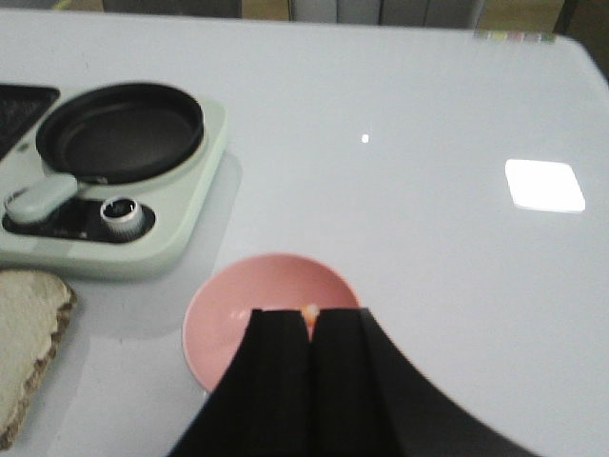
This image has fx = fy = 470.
[request] Please verify whether the lens is less than 95 centimetres from the pink bowl at [224, 320]. Answer yes or no.
[reply] Yes
[request] How far is it from the pink bowl at [224, 320] over to pixel [397, 416]?
[reply] 32.6 centimetres
[request] Can you measure pixel [607, 202] to pixel [406, 245]?
[reply] 23.9 centimetres
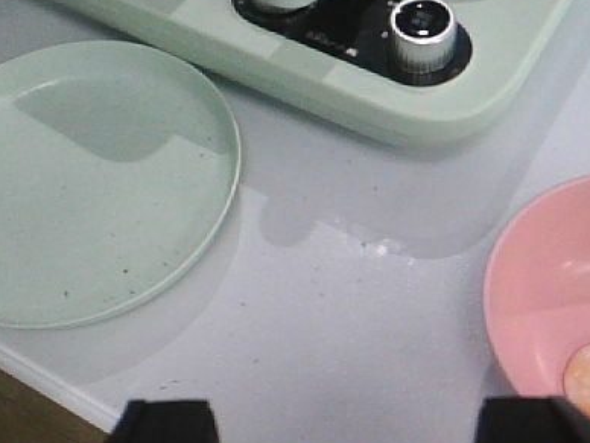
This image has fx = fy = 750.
[request] Please verify whether the lens is less than 80 centimetres from the bowl at [564, 262]. Answer yes or no.
[reply] Yes
[request] How far is it from the tabletop at [350, 346] over to the bowl at [564, 262]?
[reply] 10.9 centimetres
[request] Can you measure pixel [464, 434] to pixel [459, 294]?
[reply] 7.1 centimetres
